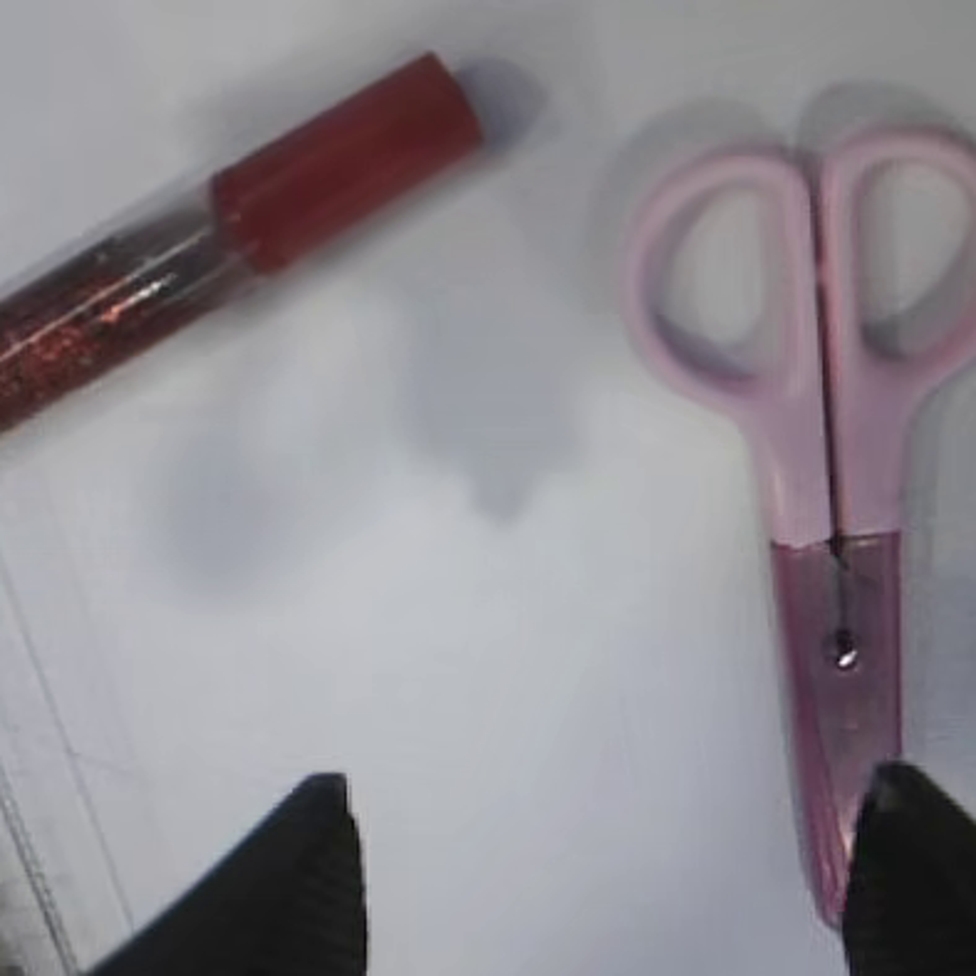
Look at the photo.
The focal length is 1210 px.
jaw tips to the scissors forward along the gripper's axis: 0.066 m
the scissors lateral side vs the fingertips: right
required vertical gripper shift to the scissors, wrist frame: 0.019 m up
